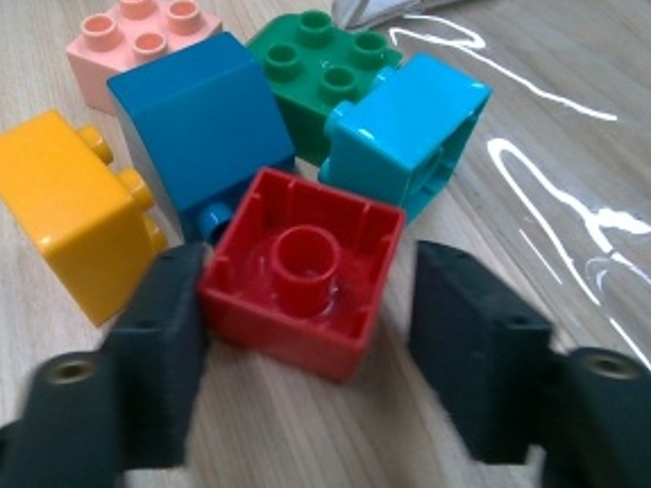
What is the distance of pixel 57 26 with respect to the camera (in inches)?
6.20

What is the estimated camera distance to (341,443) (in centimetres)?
9.9

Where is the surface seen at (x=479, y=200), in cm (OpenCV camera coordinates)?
(4.0, -1.1, 13.4)

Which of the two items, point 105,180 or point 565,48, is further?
point 565,48

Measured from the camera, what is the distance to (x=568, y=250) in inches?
5.04

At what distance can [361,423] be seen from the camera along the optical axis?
0.101 metres

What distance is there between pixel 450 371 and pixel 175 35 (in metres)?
0.108

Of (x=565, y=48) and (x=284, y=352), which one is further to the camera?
(x=565, y=48)

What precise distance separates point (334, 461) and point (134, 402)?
1.85 inches

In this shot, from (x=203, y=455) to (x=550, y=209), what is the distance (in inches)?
4.08

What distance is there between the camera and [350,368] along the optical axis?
0.317ft

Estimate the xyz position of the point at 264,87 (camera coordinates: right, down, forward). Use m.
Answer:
(-0.014, -0.034, 0.108)

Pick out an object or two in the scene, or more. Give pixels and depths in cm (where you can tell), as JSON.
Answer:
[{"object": "yellow brick", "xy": [66, 205], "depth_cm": 8.5}, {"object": "red brick", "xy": [302, 271]}, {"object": "blue brick", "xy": [198, 119], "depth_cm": 10.2}, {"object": "pink brick", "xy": [141, 30], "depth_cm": 12.9}, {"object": "green brick", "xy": [316, 69], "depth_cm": 12.6}, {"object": "cyan brick", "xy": [407, 119], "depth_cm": 10.4}]

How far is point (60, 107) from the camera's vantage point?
5.43 inches

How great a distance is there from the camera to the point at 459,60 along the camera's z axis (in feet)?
0.535

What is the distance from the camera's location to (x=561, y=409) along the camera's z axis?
0.218 feet

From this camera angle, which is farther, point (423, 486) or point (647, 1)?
point (647, 1)

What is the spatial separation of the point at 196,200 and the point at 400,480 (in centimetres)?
6.9
